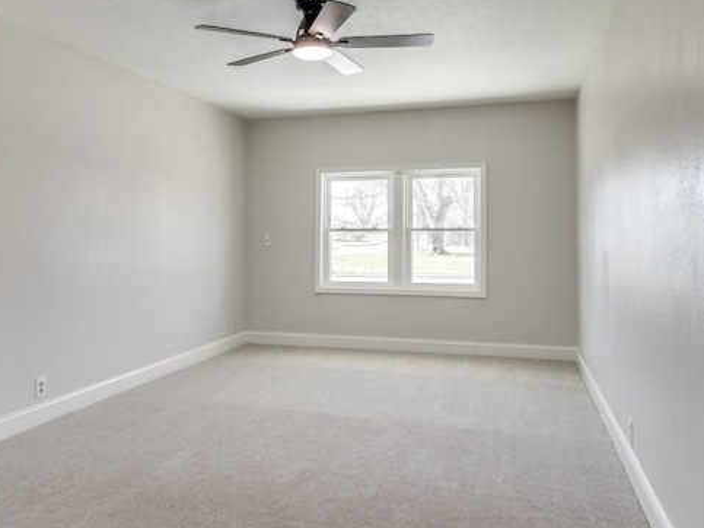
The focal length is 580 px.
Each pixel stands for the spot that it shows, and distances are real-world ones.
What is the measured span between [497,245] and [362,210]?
159 centimetres

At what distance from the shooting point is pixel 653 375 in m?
2.60

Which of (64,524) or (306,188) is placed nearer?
(64,524)

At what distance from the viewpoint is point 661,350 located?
8.05 feet

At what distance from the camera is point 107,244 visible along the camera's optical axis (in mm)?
4513

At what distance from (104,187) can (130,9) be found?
151 cm

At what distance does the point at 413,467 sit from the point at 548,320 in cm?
347

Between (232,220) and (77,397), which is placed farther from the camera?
(232,220)

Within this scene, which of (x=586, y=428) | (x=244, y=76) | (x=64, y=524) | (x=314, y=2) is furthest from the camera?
(x=244, y=76)

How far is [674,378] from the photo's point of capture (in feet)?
7.43

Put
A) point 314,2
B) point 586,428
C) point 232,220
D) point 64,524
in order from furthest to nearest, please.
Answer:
point 232,220, point 586,428, point 314,2, point 64,524

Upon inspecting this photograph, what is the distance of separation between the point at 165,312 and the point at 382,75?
2932mm

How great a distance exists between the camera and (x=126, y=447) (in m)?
3.41

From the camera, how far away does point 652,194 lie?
2.59m

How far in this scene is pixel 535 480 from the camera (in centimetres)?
307

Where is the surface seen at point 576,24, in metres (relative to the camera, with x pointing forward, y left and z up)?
(3.91, -1.49, 1.60)

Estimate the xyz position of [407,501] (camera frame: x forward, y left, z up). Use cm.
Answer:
(278, -26, -112)

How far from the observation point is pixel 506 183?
6.28 m

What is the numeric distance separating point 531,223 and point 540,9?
9.53 feet

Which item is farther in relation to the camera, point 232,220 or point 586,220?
point 232,220

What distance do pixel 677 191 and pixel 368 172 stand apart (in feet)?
15.4

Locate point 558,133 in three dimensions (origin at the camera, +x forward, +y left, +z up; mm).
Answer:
(6110, -2141, 1359)

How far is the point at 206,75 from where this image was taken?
16.1 ft
